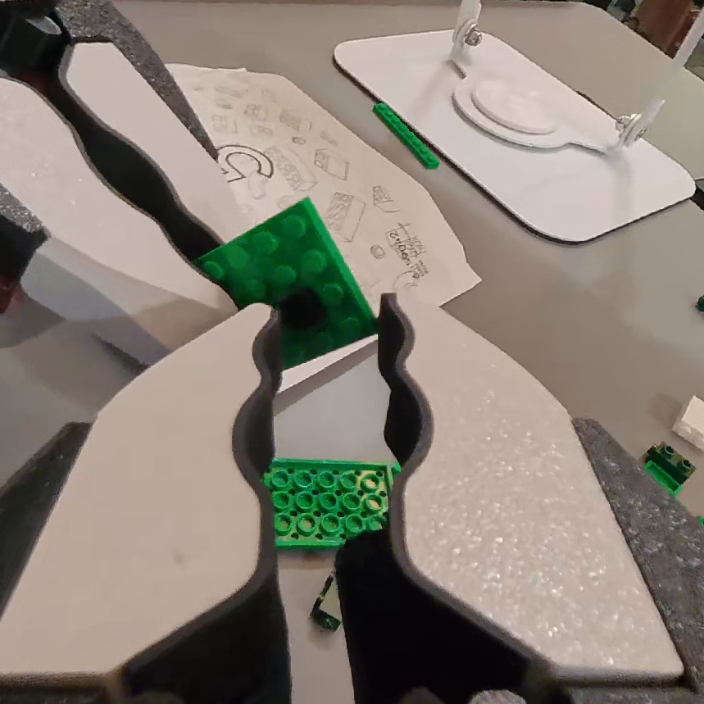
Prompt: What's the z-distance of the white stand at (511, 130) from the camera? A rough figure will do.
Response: Approximately 427 mm.

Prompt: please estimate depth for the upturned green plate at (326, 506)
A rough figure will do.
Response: Approximately 221 mm.

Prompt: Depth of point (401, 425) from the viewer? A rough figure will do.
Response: Approximately 105 mm.

